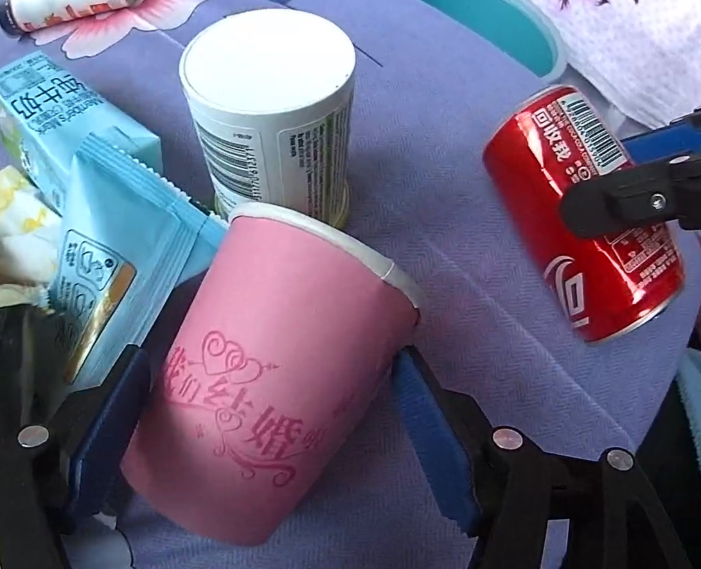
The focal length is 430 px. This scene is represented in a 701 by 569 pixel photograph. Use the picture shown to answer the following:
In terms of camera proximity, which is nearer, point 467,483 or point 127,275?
point 467,483

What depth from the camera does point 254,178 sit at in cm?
11.9

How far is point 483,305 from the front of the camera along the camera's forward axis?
177 mm

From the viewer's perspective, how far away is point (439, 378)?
16.4 centimetres

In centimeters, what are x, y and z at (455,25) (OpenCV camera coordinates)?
(8.1, -17.3, 24.8)

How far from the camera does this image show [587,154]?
13.7 centimetres

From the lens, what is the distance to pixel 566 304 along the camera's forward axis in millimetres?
156

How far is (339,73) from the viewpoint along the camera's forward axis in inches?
4.08

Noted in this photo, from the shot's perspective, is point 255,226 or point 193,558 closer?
point 255,226

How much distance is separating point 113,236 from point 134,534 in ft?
0.367

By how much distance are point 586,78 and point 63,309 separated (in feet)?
2.045

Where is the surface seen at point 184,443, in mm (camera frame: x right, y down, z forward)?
(-39, 40, 94)

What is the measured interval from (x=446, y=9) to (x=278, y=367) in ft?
1.673

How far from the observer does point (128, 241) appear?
117 millimetres

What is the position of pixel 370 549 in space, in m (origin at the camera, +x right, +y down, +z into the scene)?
(0.012, 0.097, 0.135)

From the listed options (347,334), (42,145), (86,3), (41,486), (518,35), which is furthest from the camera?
(518,35)

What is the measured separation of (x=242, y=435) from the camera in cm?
9.5

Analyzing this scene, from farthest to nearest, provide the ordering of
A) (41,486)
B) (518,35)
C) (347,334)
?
1. (518,35)
2. (347,334)
3. (41,486)

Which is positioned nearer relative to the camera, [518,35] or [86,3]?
[86,3]

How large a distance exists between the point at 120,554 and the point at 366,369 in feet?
0.397

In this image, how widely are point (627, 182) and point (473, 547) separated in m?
0.137

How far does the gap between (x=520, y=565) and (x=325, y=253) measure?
7.8 centimetres

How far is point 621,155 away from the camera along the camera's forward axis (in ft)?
0.448
